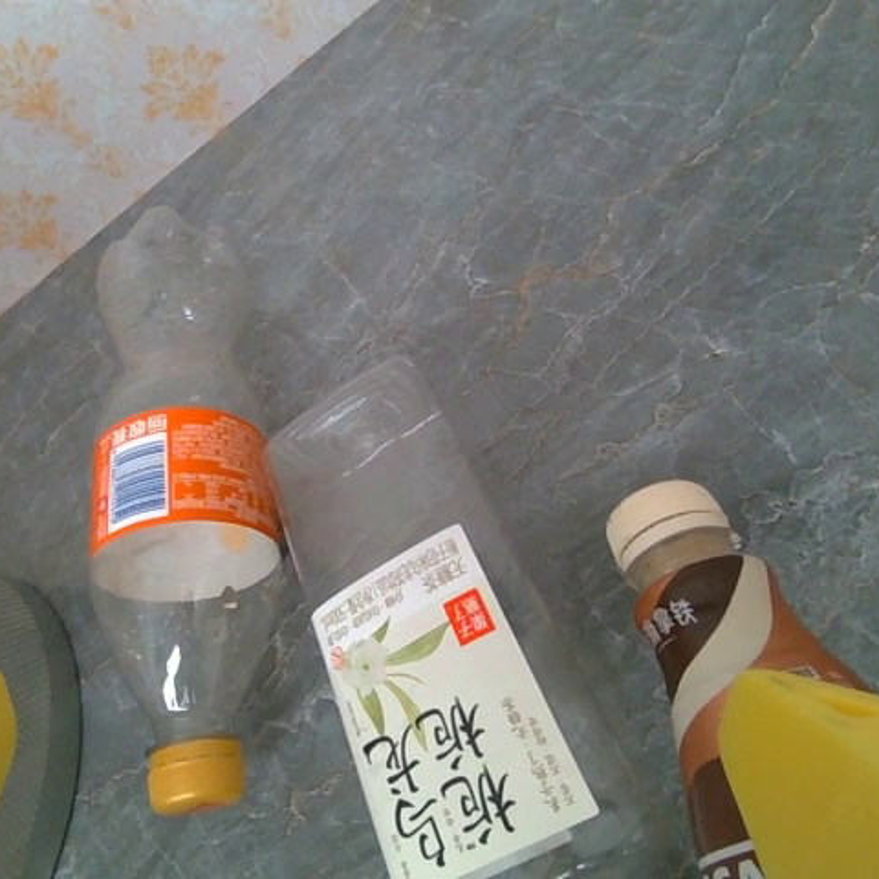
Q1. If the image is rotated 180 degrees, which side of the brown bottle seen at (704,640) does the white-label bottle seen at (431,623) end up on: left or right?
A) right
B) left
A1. A) right

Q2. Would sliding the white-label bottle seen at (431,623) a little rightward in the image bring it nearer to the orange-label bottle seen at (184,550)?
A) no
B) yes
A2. A) no

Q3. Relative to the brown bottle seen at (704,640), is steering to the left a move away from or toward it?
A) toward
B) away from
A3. B) away from

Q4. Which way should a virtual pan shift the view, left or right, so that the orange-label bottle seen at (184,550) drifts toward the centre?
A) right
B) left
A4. B) left

